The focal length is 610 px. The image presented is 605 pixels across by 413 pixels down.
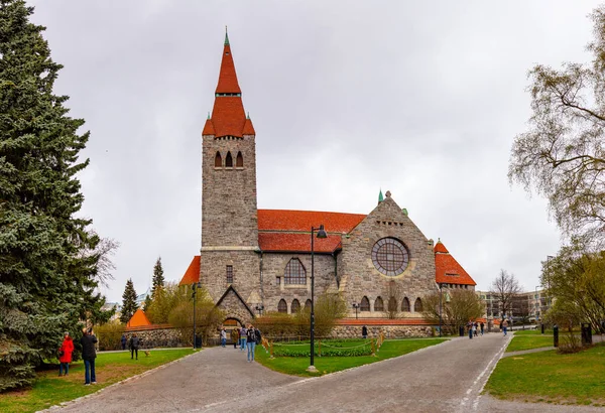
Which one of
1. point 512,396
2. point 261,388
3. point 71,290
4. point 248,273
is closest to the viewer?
point 512,396

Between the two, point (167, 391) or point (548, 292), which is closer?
point (167, 391)

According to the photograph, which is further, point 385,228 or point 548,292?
point 385,228

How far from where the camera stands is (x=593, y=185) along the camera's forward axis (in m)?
19.8

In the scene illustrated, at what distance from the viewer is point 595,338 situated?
3194 cm

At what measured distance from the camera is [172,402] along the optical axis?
1534cm

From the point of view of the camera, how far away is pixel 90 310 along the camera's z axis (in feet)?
76.4

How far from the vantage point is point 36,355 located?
1669 cm

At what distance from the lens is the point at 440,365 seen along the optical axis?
73.8 feet

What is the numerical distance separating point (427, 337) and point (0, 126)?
118 feet

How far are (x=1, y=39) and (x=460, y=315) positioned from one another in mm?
40682

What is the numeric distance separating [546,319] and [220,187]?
100ft

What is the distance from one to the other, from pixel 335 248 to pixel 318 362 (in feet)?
117

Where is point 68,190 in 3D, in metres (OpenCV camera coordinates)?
(-8.42, -0.56, 22.06)

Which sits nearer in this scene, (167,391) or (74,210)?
(167,391)

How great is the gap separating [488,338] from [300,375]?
22133mm

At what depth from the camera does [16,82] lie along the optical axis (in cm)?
1886

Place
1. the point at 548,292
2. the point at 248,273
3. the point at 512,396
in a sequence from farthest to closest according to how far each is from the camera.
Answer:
1. the point at 248,273
2. the point at 548,292
3. the point at 512,396

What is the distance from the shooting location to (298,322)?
42500 mm

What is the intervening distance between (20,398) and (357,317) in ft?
131

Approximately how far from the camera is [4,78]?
18.8 meters

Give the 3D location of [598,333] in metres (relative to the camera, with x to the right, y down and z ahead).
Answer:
(17.19, 7.41, 35.69)

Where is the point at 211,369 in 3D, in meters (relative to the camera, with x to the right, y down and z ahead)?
(-3.51, 6.27, 23.64)
